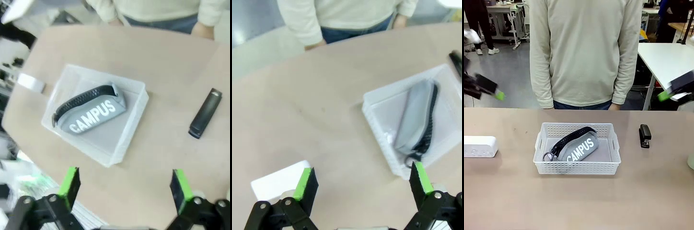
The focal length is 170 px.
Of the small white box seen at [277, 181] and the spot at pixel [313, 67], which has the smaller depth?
the small white box seen at [277, 181]
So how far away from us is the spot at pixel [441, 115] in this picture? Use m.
roughly 0.481 meters
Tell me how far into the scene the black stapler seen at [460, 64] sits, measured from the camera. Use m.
roughly 0.526 meters
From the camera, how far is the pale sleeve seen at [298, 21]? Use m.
roughly 0.422 meters
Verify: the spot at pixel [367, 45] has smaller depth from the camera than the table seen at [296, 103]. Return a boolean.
false
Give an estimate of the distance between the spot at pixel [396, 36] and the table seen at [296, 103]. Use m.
roughly 0.404 meters
